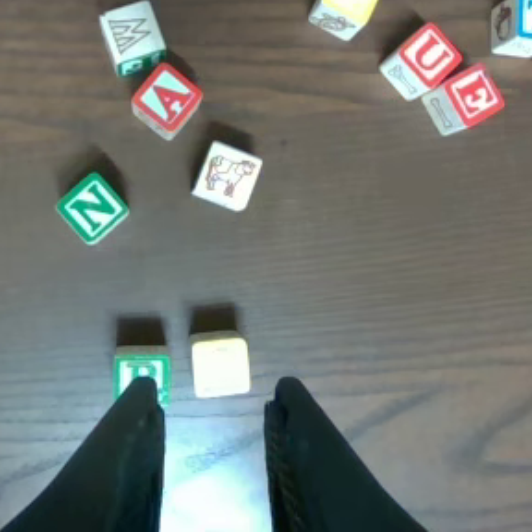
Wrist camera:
1. Which vertical edge of the frame is not the closest one to the red-lettered cube near (429, 58), left or right? Format: JSON
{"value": "left"}
2. For someone being photographed and looking back at this camera, is the red-lettered cube near (429, 58) on their left or right? Format: JSON
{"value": "left"}
3. Which of the image's two halves, right or left, should you print if you want the green-edged cube near (91, 207) in the print? Format: JSON
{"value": "left"}
